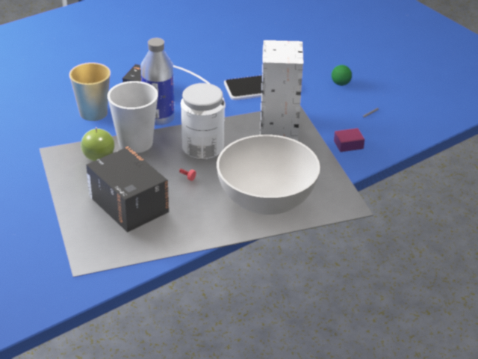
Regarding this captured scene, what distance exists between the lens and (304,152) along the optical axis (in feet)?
5.359

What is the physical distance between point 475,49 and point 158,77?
0.739 meters

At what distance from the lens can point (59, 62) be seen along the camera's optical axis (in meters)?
1.976

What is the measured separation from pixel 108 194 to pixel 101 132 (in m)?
0.170

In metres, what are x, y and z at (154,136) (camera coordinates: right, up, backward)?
(-0.160, 0.081, -1.771)

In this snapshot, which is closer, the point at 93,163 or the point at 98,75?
the point at 93,163

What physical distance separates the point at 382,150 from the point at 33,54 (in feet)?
2.543

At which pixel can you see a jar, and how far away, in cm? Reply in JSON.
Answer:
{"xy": [202, 121], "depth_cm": 165.8}

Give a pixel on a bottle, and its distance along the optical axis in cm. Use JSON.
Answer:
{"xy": [160, 80], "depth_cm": 174.1}

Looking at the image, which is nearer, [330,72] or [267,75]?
[267,75]

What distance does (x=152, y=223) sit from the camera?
157.6 centimetres

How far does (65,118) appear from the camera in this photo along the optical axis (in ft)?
5.955

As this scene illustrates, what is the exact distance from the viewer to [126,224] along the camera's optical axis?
60.84 inches

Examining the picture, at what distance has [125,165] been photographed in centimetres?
158.2

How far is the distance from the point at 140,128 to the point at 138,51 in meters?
0.376

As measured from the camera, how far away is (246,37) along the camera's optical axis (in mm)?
2073

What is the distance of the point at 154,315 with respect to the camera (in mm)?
2628

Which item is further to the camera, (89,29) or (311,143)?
(89,29)

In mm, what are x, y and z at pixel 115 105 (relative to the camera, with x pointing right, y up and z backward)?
(-218, 131, -1660)
